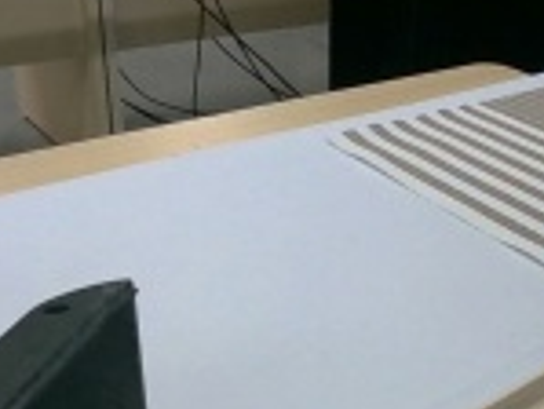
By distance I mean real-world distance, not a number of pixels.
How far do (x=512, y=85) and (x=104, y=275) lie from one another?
1.372 ft

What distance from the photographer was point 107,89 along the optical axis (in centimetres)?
189.8

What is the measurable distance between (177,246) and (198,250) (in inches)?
0.46

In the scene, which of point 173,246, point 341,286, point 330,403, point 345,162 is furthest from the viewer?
point 345,162

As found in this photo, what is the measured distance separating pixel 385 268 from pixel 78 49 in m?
1.534

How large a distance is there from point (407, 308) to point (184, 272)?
0.110m

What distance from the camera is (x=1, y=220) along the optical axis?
438 mm

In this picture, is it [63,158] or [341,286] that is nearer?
[341,286]

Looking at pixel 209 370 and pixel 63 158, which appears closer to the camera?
pixel 209 370

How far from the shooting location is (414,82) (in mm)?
671

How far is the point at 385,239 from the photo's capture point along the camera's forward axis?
0.427 meters

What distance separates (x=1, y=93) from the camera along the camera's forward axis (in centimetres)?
257.0

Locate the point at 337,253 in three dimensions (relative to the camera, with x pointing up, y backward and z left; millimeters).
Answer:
(-26, -411, -35)

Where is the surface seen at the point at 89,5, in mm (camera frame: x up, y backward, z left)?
(416, -1774, 376)

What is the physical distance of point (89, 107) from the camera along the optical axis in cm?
197.1

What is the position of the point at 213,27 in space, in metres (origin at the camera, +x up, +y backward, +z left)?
(0.423, -1.984, 0.133)

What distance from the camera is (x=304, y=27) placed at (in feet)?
7.093

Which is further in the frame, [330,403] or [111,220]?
[111,220]

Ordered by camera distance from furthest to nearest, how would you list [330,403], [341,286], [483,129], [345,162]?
[483,129] > [345,162] > [341,286] > [330,403]

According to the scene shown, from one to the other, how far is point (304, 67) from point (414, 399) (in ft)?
6.904

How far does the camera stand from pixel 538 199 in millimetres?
469

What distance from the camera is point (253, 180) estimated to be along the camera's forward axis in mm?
489

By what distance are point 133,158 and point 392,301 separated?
22.8cm
